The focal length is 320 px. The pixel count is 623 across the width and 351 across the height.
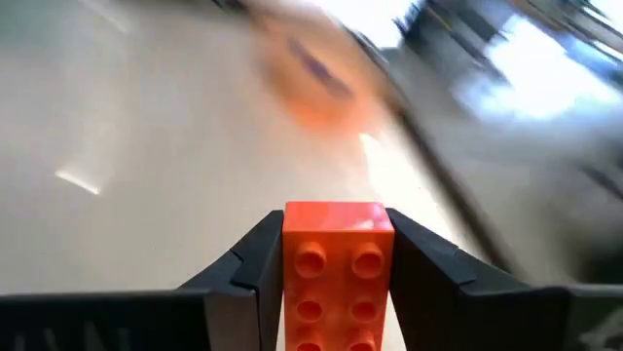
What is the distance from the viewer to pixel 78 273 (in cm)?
20.9

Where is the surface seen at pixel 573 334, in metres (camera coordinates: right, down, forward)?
(0.031, 0.019, 0.037)

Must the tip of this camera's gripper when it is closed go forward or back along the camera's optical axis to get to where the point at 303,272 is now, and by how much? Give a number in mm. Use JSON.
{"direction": "back", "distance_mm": 24}

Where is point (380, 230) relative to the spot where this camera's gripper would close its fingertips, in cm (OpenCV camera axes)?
(0.9, -0.3, -2.3)

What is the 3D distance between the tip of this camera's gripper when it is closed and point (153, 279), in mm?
177

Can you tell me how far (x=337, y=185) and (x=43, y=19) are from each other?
393mm

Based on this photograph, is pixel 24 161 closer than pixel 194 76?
Yes

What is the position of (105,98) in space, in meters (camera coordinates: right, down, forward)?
(-0.208, -0.075, 0.320)

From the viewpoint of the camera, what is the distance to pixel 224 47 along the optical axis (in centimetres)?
47.3

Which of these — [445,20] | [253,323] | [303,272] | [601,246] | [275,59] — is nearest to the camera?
[253,323]

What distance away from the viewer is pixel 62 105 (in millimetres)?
295

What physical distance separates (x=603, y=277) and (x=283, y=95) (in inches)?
92.19

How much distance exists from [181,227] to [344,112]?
296 mm

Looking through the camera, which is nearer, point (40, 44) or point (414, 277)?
point (414, 277)

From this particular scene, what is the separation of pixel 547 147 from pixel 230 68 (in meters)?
3.197

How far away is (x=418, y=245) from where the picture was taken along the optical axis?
7.7cm

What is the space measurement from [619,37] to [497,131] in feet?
3.453

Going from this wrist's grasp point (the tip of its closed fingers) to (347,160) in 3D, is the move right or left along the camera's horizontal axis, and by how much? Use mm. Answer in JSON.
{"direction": "right", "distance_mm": 37}

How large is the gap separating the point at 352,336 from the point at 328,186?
0.855 ft

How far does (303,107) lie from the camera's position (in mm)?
439

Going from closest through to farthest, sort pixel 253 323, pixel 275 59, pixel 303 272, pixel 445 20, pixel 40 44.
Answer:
pixel 253 323 → pixel 303 272 → pixel 40 44 → pixel 275 59 → pixel 445 20

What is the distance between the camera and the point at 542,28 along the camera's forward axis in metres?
2.626

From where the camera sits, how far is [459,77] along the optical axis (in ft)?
9.999

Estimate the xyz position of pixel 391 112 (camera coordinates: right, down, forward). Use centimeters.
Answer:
(13.7, -10.0, 52.6)

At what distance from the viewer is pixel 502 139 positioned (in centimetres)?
265.5

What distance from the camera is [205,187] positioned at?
0.293 metres
